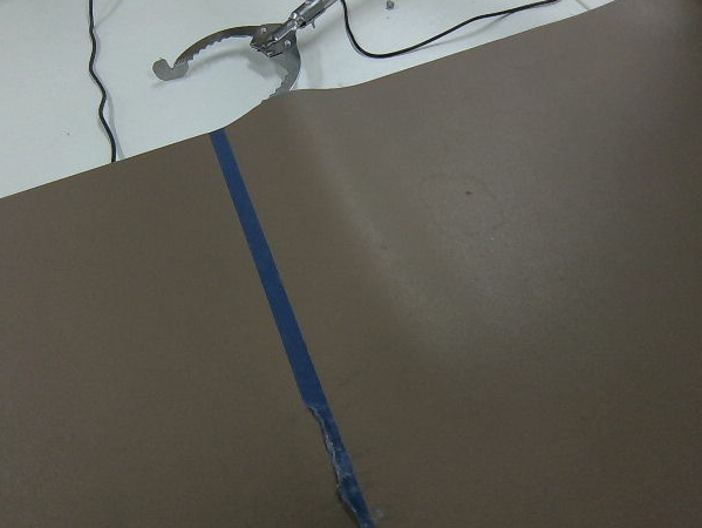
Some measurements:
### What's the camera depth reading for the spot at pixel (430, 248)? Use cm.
About 29.1 centimetres

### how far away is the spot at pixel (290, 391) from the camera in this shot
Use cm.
About 25.3 centimetres

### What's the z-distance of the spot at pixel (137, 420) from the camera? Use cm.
About 25.1 centimetres

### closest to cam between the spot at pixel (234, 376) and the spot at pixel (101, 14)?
The spot at pixel (234, 376)

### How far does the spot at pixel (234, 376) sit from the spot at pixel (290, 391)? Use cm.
About 2.8 centimetres

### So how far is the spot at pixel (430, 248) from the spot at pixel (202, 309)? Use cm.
About 12.4 centimetres

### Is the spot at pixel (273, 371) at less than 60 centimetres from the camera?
Yes

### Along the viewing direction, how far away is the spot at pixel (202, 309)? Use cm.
About 28.1 centimetres

